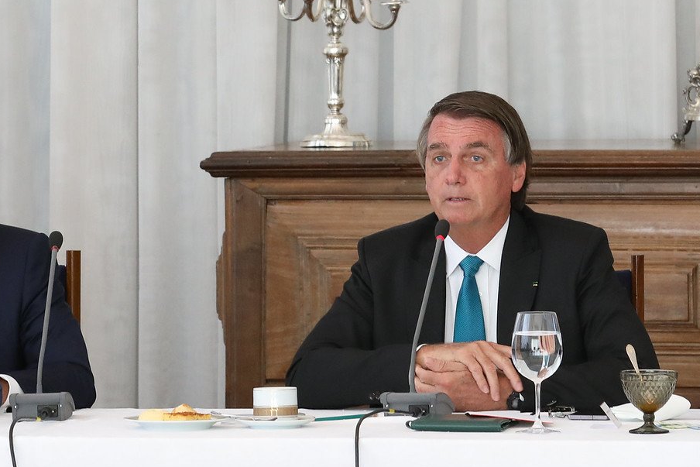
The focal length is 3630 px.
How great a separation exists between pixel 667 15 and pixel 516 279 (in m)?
3.78

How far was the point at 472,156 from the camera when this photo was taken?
255 inches

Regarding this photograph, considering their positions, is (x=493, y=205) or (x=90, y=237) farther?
(x=90, y=237)

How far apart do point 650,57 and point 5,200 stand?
200 centimetres

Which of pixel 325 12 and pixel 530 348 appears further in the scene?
pixel 325 12

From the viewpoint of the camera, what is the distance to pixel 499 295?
21.2 feet

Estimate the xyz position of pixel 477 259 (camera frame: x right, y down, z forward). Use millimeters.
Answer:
(229, 46, 6532)

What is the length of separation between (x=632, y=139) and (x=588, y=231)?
3.38 metres

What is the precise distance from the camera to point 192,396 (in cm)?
1056

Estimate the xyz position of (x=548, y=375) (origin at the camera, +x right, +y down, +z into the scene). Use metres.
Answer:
(0.29, 0.20, 5.23)

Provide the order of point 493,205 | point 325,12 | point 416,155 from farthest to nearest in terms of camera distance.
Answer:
point 325,12 → point 416,155 → point 493,205

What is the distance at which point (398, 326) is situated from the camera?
258 inches

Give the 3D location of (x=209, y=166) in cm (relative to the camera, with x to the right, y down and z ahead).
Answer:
(-33, -16, 842)

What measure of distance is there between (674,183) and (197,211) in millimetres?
2574

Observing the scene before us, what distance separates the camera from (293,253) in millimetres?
8486

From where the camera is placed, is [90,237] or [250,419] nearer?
[250,419]

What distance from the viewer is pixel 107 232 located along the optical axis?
10.6 m

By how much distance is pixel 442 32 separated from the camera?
10.2m

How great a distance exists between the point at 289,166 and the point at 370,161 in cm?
20

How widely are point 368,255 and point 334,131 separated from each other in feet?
8.18

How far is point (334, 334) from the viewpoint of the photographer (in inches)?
256

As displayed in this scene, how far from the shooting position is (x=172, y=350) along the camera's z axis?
10.6m

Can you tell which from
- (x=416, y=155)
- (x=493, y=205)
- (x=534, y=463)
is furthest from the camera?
(x=416, y=155)
